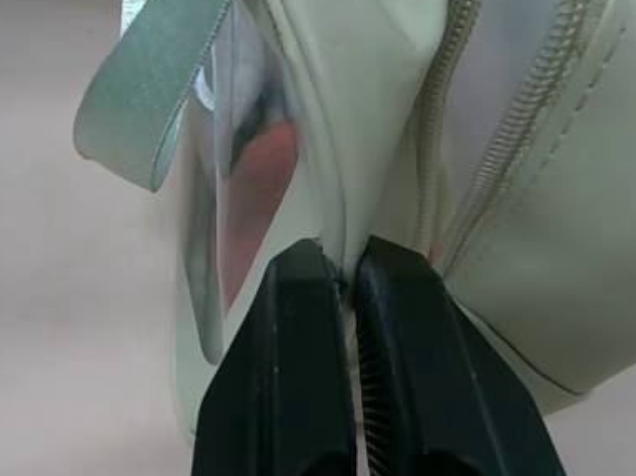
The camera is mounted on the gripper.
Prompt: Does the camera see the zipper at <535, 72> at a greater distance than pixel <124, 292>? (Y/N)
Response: N

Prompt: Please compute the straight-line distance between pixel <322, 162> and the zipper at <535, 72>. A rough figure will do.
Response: about 3 cm

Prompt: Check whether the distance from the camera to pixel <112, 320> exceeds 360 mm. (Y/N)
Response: N

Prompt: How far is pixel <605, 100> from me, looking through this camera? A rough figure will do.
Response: about 8 cm

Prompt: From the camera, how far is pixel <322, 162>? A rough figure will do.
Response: about 9 cm

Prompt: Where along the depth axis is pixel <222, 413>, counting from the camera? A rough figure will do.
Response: about 7 cm

